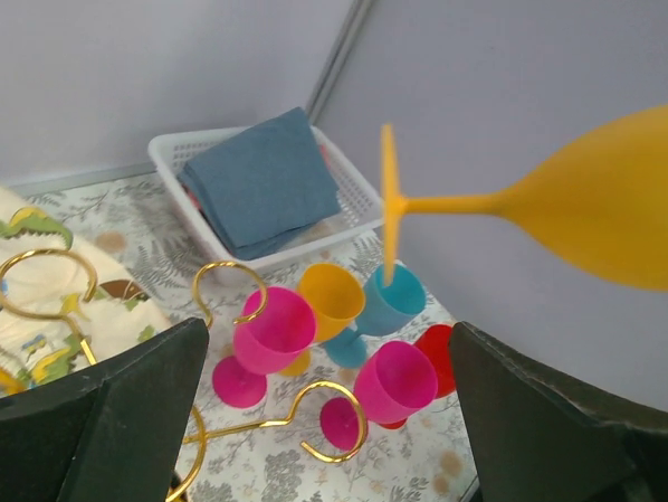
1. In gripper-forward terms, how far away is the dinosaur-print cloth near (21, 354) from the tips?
13.7 cm
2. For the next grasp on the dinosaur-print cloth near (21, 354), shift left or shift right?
left
